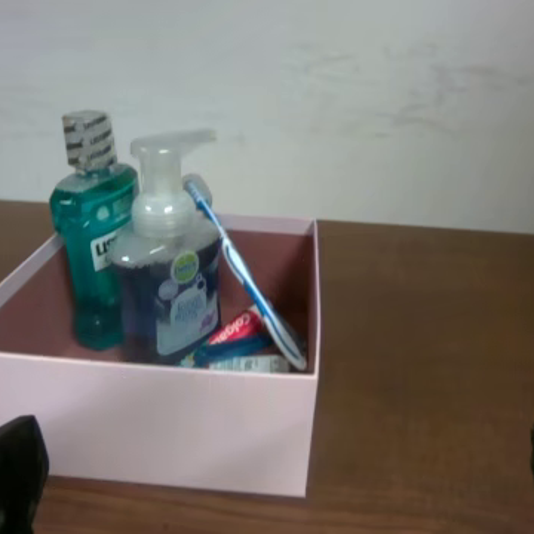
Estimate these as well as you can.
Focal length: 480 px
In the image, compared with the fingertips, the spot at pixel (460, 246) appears higher.
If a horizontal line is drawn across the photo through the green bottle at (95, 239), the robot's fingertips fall below it.
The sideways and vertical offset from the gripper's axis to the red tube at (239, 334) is 0.030 metres to the left and 0.129 metres down.
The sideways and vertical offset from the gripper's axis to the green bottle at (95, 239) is 0.127 metres to the left and 0.050 metres down.
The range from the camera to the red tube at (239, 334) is 0.369 metres.
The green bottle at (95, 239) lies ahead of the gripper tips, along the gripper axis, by 0.238 metres.
